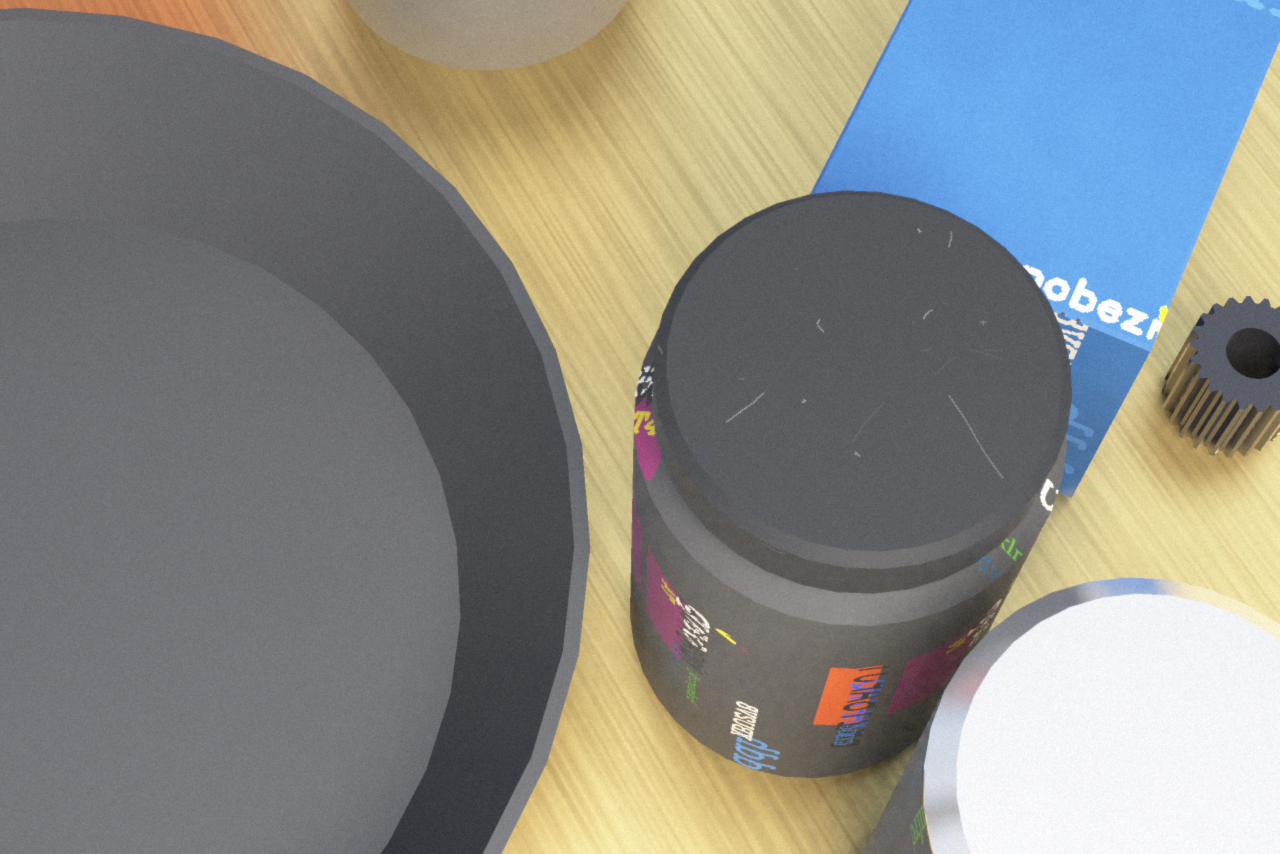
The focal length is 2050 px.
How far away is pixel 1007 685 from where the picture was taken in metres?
0.292

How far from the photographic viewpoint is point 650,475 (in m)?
0.327

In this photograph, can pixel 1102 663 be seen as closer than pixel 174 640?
Yes

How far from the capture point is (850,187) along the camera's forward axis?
383 mm

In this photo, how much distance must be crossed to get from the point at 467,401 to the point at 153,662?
0.082m

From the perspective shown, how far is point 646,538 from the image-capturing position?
0.347 meters

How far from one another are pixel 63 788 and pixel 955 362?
20.2 cm

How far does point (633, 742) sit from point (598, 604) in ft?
0.099

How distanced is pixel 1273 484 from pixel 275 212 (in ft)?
0.727

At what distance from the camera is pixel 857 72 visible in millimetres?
479

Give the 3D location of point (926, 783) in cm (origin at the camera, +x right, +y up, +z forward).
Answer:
(4.0, -5.0, 28.9)

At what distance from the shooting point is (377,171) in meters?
0.421

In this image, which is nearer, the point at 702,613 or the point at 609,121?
the point at 702,613

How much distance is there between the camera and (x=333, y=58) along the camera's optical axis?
47.9 cm

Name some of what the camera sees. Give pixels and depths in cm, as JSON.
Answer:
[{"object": "jar", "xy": [837, 475], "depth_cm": 30.7}]

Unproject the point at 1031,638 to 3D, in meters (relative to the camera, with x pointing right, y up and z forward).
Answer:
(0.056, -0.030, 0.294)

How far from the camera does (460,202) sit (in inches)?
16.20

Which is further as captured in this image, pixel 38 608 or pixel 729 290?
pixel 38 608
